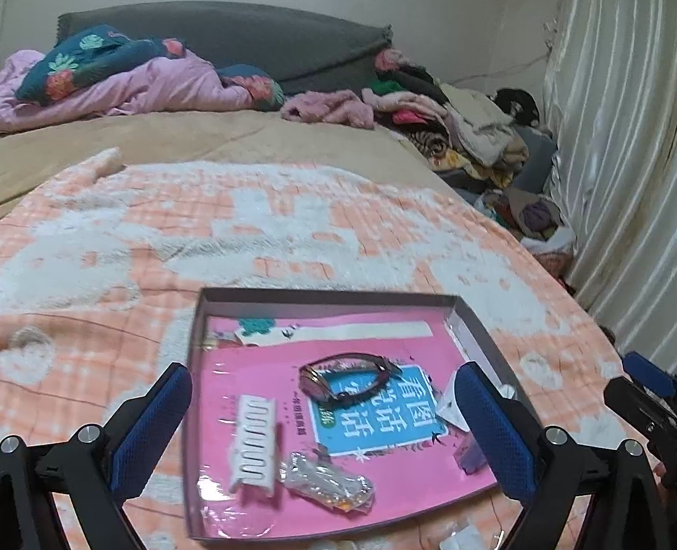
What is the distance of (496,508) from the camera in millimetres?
206

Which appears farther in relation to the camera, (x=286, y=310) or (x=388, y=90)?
(x=388, y=90)

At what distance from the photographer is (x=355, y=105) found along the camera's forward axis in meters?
1.377

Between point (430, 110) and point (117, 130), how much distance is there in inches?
55.48

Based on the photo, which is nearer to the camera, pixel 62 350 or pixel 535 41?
pixel 62 350

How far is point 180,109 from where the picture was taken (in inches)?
43.16

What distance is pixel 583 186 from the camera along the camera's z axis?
4.530ft

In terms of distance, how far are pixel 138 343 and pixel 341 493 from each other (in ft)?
0.711

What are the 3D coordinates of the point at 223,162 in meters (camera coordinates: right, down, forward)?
(-0.261, -0.259, 0.683)

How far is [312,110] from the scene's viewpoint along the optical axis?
4.136ft

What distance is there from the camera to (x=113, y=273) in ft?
1.024

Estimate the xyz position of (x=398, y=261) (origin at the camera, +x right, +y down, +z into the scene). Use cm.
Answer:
(9.3, -2.1, 49.6)

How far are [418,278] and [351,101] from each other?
1.266 m

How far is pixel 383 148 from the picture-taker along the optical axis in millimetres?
1114

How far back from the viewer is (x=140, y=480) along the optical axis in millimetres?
60

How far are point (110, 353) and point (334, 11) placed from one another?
2.201m

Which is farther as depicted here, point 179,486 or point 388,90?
point 388,90

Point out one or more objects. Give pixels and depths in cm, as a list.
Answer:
- shallow box lid (322,296): 33.9 cm
- dark wristwatch (348,375): 29.2 cm
- white hair clip (255,441): 18.6 cm
- blanket (111,270): 31.6 cm
